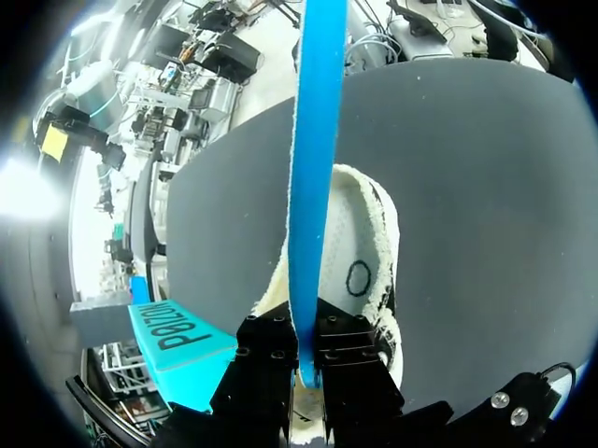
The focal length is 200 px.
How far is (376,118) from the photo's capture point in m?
0.167

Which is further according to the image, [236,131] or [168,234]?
[168,234]

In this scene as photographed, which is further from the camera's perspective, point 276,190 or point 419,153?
point 276,190

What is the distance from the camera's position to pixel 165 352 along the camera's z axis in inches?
7.80

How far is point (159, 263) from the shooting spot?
98.7 centimetres

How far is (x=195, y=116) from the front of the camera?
168.9 centimetres

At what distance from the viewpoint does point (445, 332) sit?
0.124 m

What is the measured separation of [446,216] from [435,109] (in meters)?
0.103

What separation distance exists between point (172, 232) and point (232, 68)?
187.1cm

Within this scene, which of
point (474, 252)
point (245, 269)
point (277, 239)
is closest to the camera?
point (474, 252)

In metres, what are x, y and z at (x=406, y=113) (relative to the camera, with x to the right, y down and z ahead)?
(0.099, -0.113, 0.148)

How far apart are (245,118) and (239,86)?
1.752 ft

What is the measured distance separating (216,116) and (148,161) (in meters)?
0.841

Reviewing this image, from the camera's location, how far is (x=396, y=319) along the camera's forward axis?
0.501ft

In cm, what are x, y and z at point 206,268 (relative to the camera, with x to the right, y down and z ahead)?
(-18.5, 7.3, 33.6)

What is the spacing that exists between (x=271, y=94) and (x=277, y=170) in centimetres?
151.8

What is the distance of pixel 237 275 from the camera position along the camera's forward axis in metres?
0.278

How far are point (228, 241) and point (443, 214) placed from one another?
11.24 inches

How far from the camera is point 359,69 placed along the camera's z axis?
0.659 metres

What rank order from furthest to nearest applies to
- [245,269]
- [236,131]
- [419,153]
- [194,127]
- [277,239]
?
[194,127], [236,131], [245,269], [277,239], [419,153]

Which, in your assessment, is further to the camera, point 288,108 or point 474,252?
point 288,108

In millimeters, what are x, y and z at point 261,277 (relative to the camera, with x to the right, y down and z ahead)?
(-57, 63, 249)

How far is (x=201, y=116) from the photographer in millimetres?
1465
